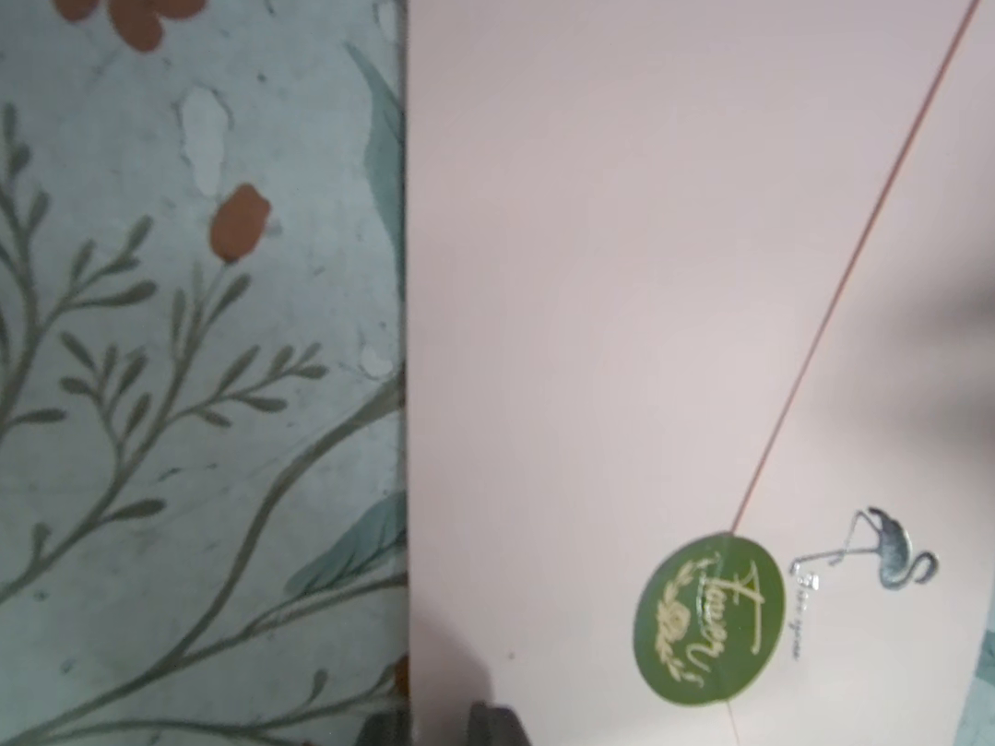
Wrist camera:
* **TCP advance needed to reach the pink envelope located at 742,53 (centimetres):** 3.6
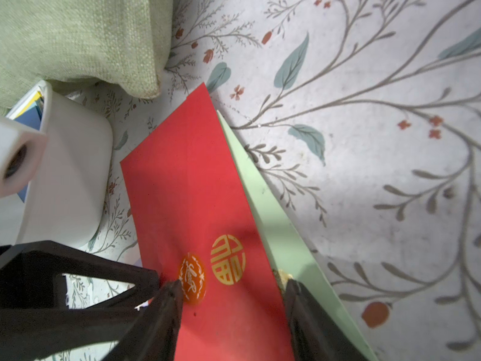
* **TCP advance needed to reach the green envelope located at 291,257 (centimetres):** 1.4
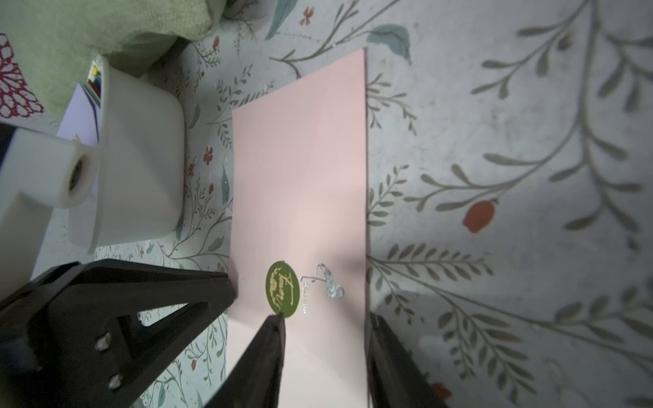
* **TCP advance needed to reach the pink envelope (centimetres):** 6.9
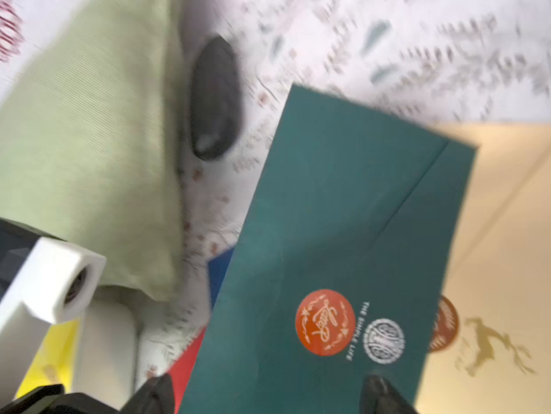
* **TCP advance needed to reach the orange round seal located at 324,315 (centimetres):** 4.5
